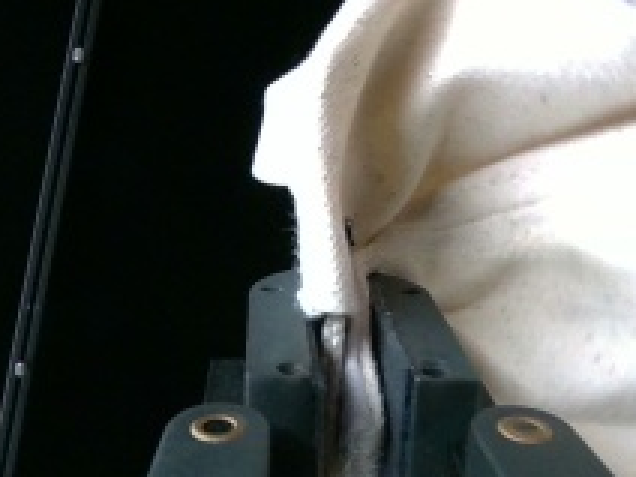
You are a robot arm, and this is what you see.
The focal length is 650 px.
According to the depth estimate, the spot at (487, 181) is 13.9 centimetres from the camera.
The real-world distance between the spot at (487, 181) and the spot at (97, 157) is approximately 110.7 centimetres.
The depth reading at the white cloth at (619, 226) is 14.2 centimetres.
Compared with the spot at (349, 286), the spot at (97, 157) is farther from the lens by 105.8 centimetres.
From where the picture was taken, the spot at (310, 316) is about 9.5 centimetres away.
